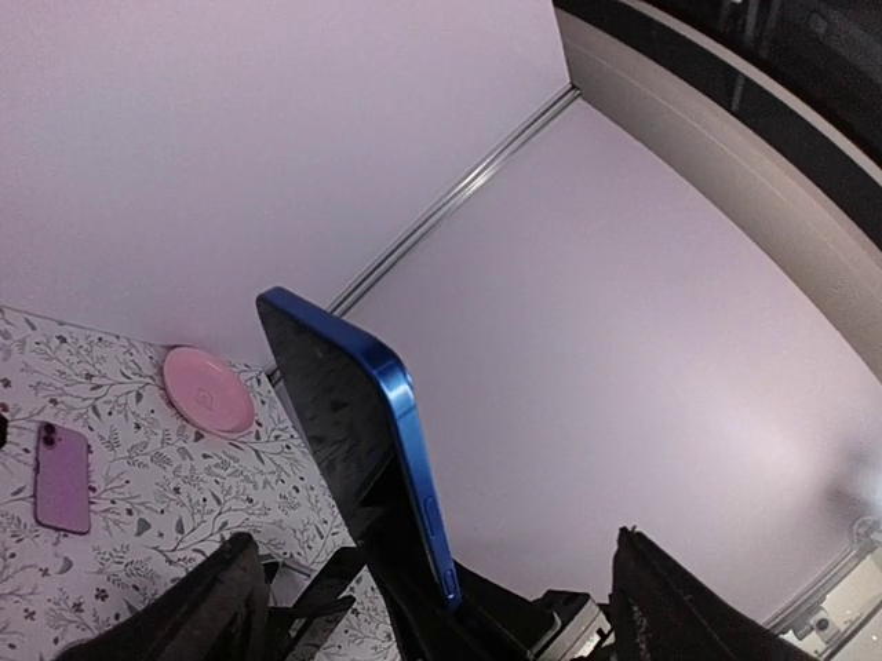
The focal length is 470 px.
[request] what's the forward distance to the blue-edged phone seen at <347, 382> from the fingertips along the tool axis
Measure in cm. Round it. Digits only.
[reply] 3
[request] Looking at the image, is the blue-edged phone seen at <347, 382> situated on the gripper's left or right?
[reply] left
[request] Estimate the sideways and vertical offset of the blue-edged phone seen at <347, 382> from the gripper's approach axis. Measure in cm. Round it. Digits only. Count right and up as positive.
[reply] -2, 3
